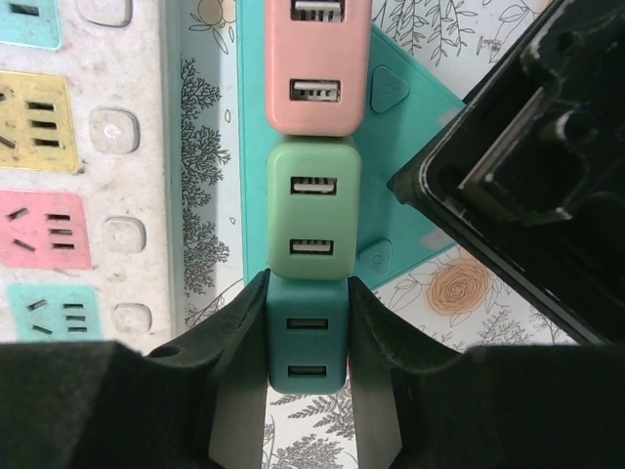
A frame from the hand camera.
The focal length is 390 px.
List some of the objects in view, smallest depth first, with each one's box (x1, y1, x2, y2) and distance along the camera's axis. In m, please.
- black plastic box: [389, 0, 625, 343]; 0.053 m
- pink block: [266, 0, 372, 137]; 0.092 m
- green block: [268, 137, 361, 280]; 0.104 m
- white power strip: [0, 0, 185, 352]; 0.129 m
- teal plastic base: [237, 1, 464, 288]; 0.137 m
- pink block: [0, 191, 92, 270]; 0.150 m
- teal plastic base: [9, 285, 103, 342]; 0.165 m

